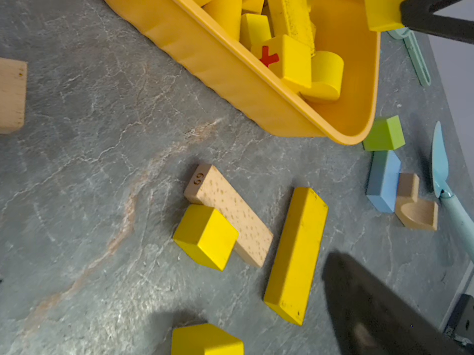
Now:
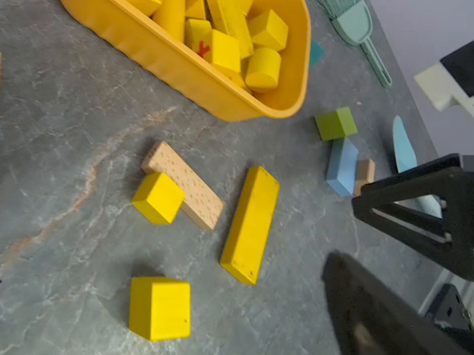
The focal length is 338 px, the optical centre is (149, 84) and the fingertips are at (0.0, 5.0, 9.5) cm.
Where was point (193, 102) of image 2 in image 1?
[241, 113]
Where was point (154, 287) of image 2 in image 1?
[209, 352]
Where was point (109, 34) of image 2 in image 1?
[157, 33]
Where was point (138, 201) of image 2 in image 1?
[184, 242]
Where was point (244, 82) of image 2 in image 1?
[300, 91]
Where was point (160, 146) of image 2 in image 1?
[208, 172]
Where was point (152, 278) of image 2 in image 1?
[195, 328]
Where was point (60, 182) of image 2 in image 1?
[94, 221]
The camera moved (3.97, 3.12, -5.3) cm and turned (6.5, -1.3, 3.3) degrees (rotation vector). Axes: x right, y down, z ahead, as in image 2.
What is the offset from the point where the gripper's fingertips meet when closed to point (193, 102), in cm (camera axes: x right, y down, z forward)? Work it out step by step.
In image 1: (241, 113)
Lens distortion: small
With the camera's turn undone = (241, 113) rotated by (-6.5, 1.3, -3.3) degrees = (253, 147)
Parallax in x = 253 - 193 = 60 px
Pixels from centre = 253 - 149 = 104 px
Depth = (focal length · move right - pixels from centre · move ahead) / parallax = (338 · 3.97 - 104 · (-5.3)) / 60 = (1341.86 - (-551.2)) / 60 = 1893.06 / 60 = 31.6 cm
Right of the camera = (x - centre x) · depth / focal length = (193 - 149) · 31.6 / 338 = 4.1 cm
Down from the camera = (y - centre y) · depth / focal length = (102 - 84) · 31.6 / 338 = 1.7 cm
Offset = (right, down, depth) - fingertips = (4.1, 1.7, 31.6) - (0.0, 5.0, 9.5) = (4.1, -3.3, 22.1) cm
Would the fingertips close on that exact spot? no
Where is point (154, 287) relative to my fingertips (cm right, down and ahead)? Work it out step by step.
In image 1: (209, 352)
Lens distortion: small
With the camera's turn undone = (209, 352) rotated by (-6.5, 1.3, -3.3) degrees = (242, 418)
Parallax in y = 418 - 287 = 131 px
Pixels from centre = 418 - 84 = 334 px
Depth = (focal length · move down - pixels from centre · move ahead) / parallax = (338 · 3.12 - 334 · (-5.3)) / 131 = (1054.56 - (-1770.2)) / 131 = 2824.76 / 131 = 21.6 cm
Right of the camera ≈ 0.3 cm
Down from the camera ≈ 12.2 cm
Offset = (right, down, depth) - fingertips = (0.3, 12.2, 21.6) - (0.0, 5.0, 9.5) = (0.3, 7.2, 12.1) cm
Would the fingertips close on that exact spot? no
